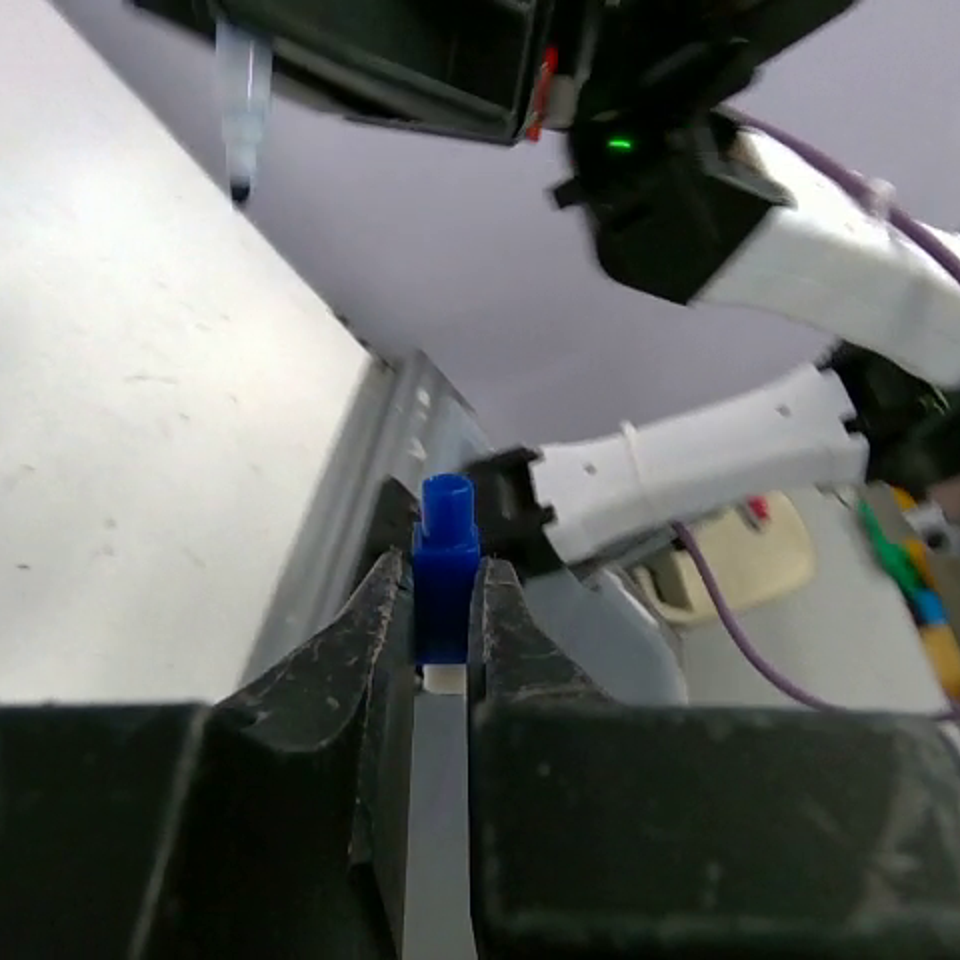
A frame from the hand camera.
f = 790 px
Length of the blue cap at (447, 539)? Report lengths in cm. The longest visible dimension of the blue cap at (447, 539) is 3.3 cm.
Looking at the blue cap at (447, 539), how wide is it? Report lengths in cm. The true width of the blue cap at (447, 539) is 1.1 cm.
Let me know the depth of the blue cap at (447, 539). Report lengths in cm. The depth at the blue cap at (447, 539) is 13.8 cm.
